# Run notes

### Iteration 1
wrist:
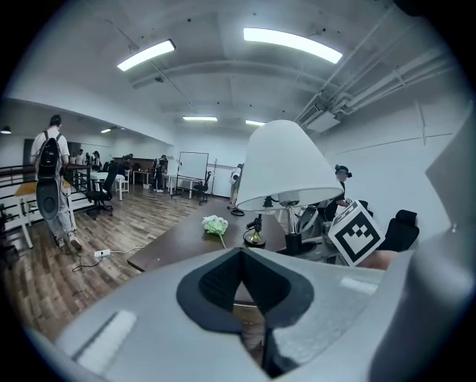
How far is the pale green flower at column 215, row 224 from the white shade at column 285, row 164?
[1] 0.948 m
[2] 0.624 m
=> [2]
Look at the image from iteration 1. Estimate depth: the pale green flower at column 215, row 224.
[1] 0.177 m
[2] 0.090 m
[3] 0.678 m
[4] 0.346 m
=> [3]

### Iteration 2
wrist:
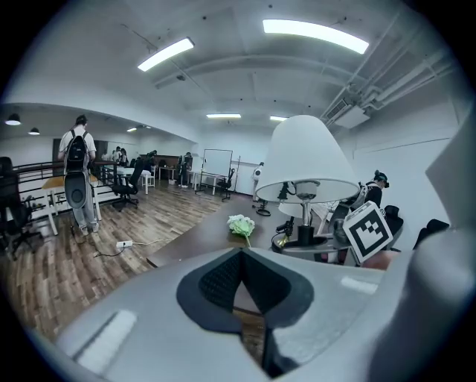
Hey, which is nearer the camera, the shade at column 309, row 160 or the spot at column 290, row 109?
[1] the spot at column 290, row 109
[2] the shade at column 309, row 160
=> [2]
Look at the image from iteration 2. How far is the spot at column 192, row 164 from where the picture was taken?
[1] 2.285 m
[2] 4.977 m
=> [2]
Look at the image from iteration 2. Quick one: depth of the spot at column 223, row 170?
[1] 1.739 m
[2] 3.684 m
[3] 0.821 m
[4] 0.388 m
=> [2]
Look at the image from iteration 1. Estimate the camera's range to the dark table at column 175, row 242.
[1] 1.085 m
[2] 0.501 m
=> [2]
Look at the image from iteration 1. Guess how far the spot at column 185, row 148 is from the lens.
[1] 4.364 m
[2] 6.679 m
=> [1]
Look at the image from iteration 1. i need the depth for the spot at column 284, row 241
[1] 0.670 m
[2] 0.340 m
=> [1]
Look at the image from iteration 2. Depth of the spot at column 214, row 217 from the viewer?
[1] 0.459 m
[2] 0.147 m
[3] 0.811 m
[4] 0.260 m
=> [3]
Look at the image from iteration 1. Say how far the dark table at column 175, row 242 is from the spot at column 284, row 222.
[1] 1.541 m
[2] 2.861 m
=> [2]
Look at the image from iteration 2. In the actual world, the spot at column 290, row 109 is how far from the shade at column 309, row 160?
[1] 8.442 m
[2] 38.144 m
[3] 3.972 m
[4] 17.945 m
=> [3]
